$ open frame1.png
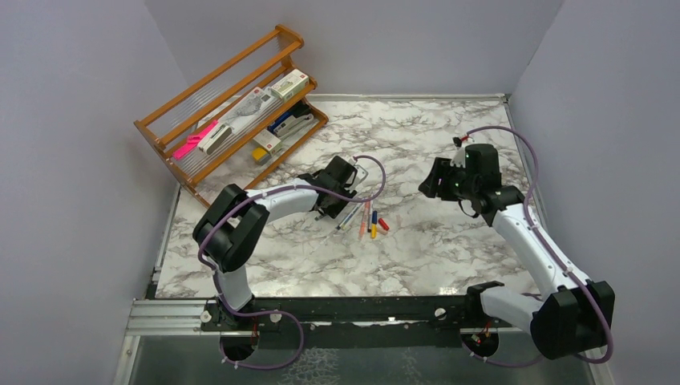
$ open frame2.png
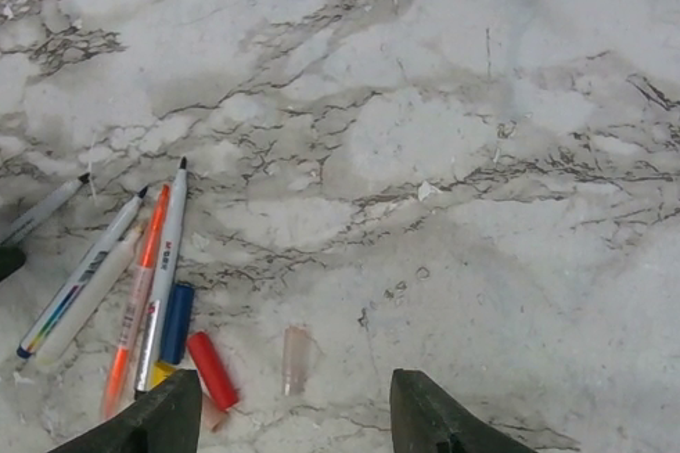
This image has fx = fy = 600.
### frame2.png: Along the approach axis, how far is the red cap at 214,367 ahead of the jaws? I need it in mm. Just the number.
96

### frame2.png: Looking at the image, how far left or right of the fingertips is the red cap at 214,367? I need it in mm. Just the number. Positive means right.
-50

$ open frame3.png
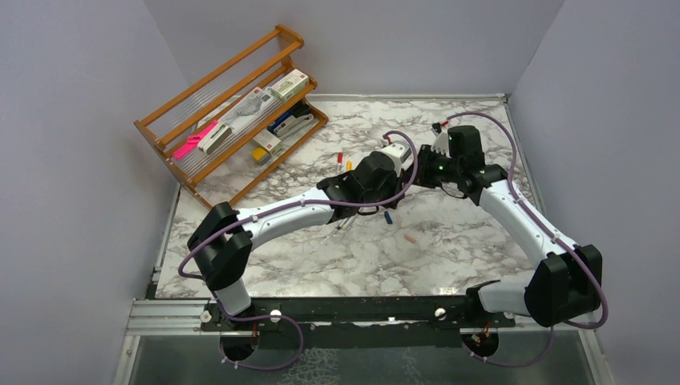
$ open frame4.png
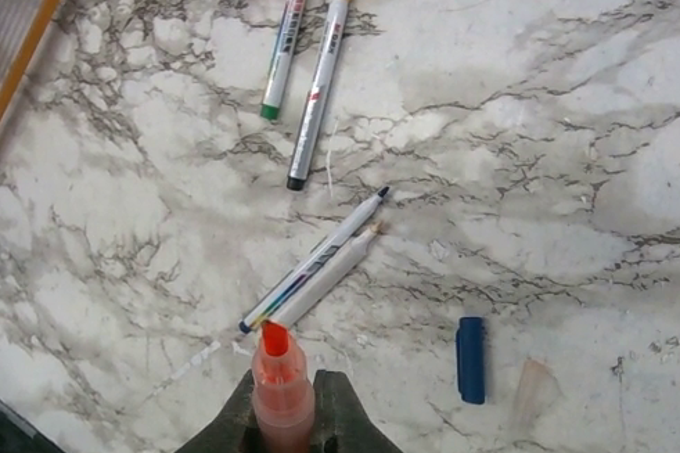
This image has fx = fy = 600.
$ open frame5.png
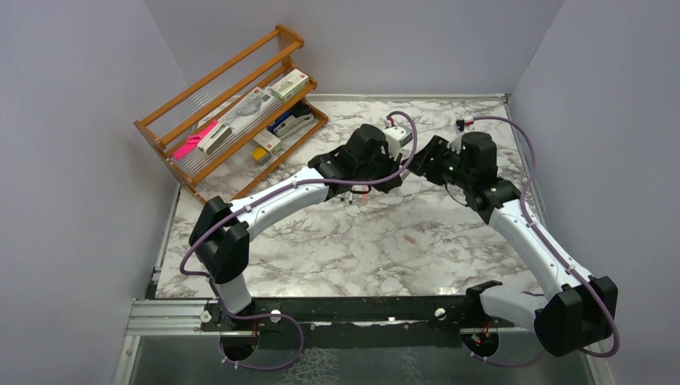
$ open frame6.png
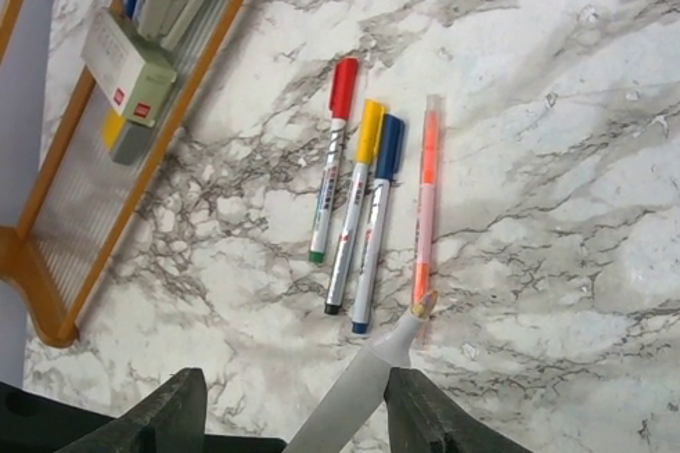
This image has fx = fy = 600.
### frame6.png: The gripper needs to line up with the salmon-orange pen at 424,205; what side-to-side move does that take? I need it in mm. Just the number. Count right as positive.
+69

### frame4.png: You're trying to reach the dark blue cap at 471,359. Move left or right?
right

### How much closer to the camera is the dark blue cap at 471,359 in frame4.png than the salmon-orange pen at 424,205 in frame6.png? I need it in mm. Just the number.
73

